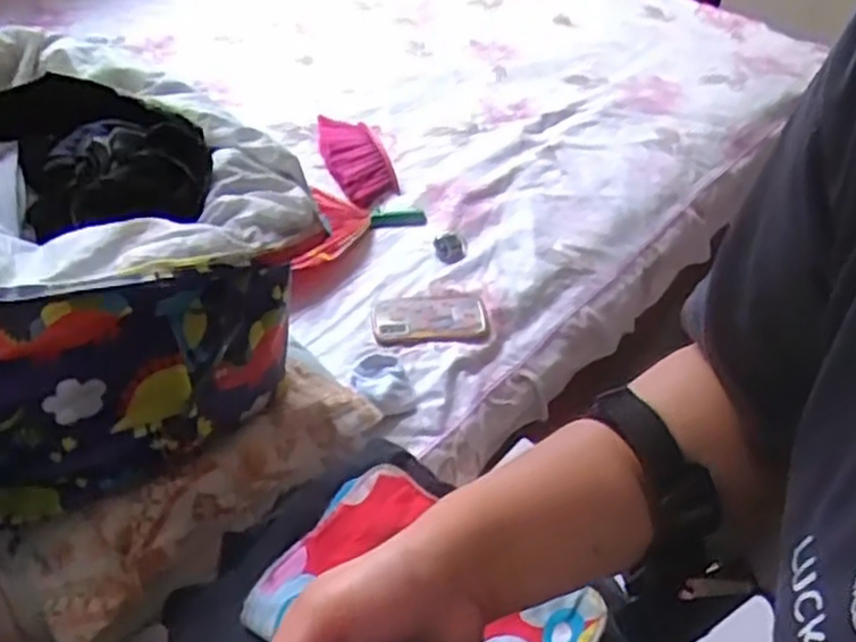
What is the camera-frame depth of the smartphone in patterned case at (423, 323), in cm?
118.1
